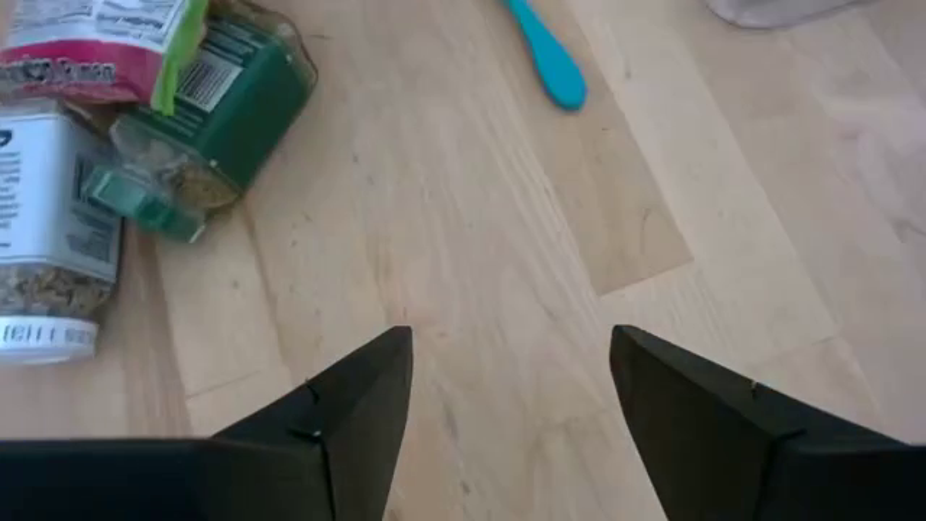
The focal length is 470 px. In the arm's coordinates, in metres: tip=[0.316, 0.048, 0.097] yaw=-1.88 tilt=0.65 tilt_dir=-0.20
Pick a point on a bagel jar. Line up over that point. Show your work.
Bagel jar: at (47, 230)
Where the gripper would land: (508, 369)
Gap right in the picture ≈ -0.177 m
Gap up in the picture ≈ 0.049 m
Picture right, in the arm's axes = (cos(yaw), sin(yaw)) = (cos(-1.88), sin(-1.88)) = (-0.304, -0.953)
Picture up, in the arm's axes = (-sin(yaw), cos(yaw)) = (0.953, -0.304)
Move = gap right × picture right + gap up × picture up = -0.177 × (-0.304, -0.953) + 0.049 × (0.953, -0.304) = (0.101, 0.154) m
New position = tip + move = (0.316, 0.048) + (0.101, 0.154) = (0.417, 0.202) m
Distance to move = √(0.101² + 0.154²) = 0.184 m
Already lined up (within 0.02 m)? 0.184 ≥ 0.02, so no
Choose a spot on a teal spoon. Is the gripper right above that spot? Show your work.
Teal spoon: at (546, 54)
Where the gripper would land: (508, 369)
Gap right in the picture ≈ 0.022 m
Gap up in the picture ≈ 0.152 m
Picture right, in the arm's axes = (cos(yaw), sin(yaw)) = (cos(-1.88), sin(-1.88)) = (-0.304, -0.953)
Picture up, in the arm's axes = (-sin(yaw), cos(yaw)) = (0.953, -0.304)
Move = gap right × picture right + gap up × picture up = 0.022 × (-0.304, -0.953) + 0.152 × (0.953, -0.304) = (0.138, -0.067) m
New position = tip + move = (0.316, 0.048) + (0.138, -0.067) = (0.454, -0.019) m
Distance to move = √(0.138² + (-0.067)²) = 0.153 m
Lined up (within 0.02 m)? 0.153 ≥ 0.02, so no
